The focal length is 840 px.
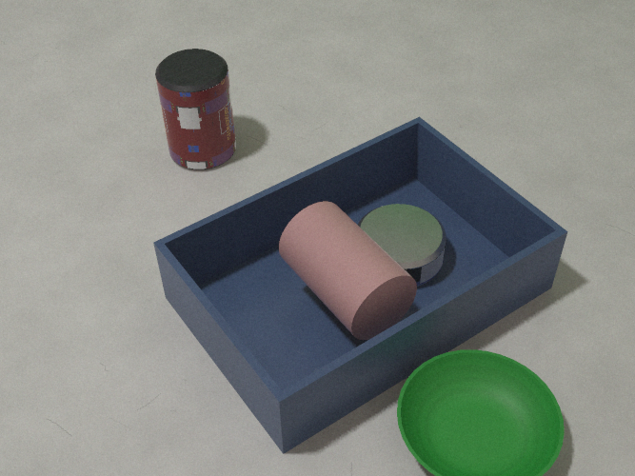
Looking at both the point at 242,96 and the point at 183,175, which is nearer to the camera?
the point at 183,175

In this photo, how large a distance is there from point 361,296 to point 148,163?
359mm

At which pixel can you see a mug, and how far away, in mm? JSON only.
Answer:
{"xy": [347, 269], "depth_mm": 681}

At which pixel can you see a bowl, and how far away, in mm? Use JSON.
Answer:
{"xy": [480, 421], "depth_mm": 685}

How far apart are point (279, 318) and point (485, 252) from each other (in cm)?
21.2

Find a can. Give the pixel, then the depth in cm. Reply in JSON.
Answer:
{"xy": [408, 238], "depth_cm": 78.3}

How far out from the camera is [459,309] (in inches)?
27.61

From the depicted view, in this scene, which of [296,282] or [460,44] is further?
[460,44]

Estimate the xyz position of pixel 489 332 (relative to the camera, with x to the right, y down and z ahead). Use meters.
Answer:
(0.154, 0.084, 0.753)

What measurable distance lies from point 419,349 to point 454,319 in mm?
39

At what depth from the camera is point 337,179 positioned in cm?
82.0

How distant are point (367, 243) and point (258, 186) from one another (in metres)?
0.226

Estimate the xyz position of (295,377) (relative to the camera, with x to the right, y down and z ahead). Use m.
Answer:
(-0.019, 0.119, 0.718)

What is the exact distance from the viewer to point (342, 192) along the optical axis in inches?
32.98

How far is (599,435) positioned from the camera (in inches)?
26.76

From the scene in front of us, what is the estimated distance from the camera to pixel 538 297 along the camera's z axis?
30.74 inches

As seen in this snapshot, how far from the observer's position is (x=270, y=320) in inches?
29.99

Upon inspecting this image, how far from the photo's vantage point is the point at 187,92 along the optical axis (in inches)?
32.78

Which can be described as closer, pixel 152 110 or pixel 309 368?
pixel 309 368

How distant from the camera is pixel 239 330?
75.4 centimetres
